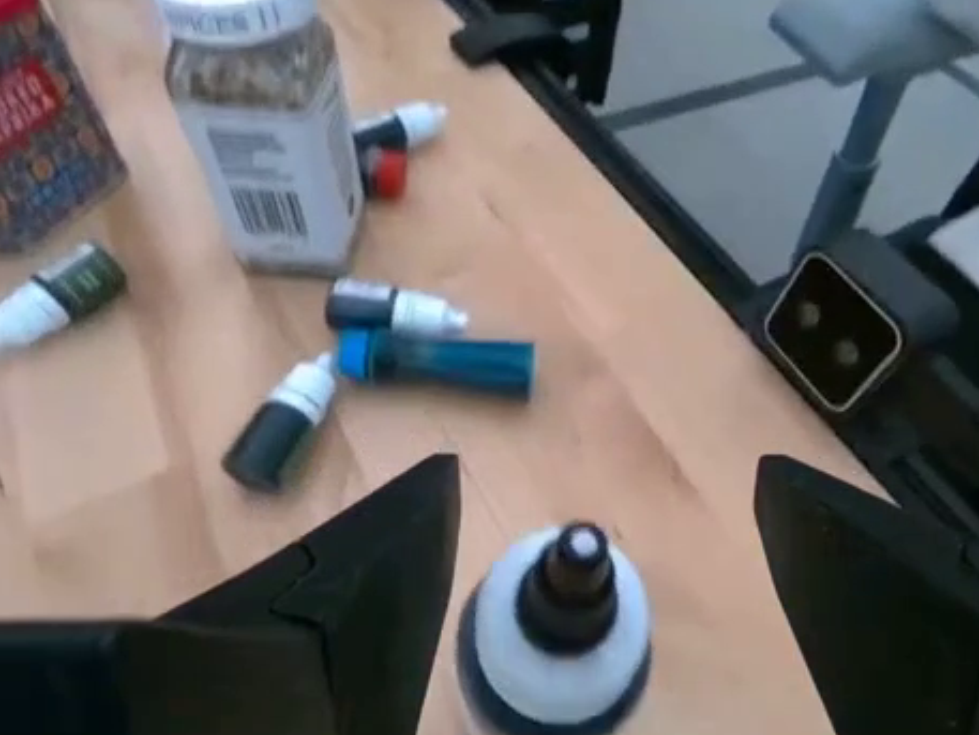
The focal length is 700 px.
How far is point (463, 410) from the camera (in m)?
0.236
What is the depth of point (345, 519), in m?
0.081
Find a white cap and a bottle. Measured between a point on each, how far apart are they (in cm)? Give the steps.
White cap: at (223, 11), depth ~ 18.2 cm
Bottle: at (251, 71), depth ~ 19.4 cm
Gap across the image ~ 1.1 cm
Depth gap = 19.4 - 18.2 = 1.2 cm
Distance = sqrt(gap across the image**2 + depth gap**2) = sqrt(1.1**2 + 1.2**2) = 1.6 cm
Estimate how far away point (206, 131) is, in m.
0.214
